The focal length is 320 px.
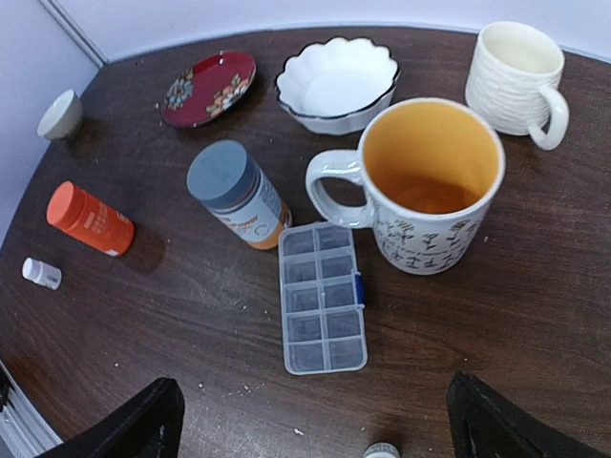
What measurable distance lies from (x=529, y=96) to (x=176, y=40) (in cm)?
66.0

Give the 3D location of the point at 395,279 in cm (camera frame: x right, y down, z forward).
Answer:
(7.3, 4.5, 27.0)

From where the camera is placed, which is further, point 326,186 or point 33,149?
point 33,149

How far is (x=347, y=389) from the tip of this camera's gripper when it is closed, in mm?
173

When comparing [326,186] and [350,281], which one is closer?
[350,281]

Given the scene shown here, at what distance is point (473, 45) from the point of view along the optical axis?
1.177ft

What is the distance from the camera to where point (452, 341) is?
0.236m

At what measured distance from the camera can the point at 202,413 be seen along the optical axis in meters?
0.261

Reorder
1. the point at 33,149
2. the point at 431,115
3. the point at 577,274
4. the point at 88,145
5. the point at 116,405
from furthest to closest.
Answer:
the point at 33,149
the point at 88,145
the point at 116,405
the point at 577,274
the point at 431,115

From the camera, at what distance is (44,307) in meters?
0.372

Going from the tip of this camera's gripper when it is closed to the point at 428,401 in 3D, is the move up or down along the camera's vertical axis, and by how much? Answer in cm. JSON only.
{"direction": "down", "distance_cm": 8.5}

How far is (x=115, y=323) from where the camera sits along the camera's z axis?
32.6cm

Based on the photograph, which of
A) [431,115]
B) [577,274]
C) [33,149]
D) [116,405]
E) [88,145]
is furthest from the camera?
[33,149]

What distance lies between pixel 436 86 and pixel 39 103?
85.2 centimetres

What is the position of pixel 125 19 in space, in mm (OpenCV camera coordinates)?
(-414, -464, 539)

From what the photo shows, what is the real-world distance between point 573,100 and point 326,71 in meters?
0.318

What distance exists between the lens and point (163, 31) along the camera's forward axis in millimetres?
561

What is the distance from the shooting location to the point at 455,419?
8.8 centimetres

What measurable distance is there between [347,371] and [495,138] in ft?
0.680

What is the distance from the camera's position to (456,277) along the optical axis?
25.6 cm

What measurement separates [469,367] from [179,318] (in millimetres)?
278

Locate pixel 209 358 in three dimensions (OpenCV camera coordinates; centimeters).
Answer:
(-9.6, 12.6, 28.3)

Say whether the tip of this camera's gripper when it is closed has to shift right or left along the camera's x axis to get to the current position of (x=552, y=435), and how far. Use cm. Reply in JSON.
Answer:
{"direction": "right", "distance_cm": 5.4}

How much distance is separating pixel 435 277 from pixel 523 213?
0.357ft

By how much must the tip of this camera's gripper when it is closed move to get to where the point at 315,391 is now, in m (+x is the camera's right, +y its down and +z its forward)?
(0.003, 0.084, 0.156)

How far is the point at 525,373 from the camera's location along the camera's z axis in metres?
0.206
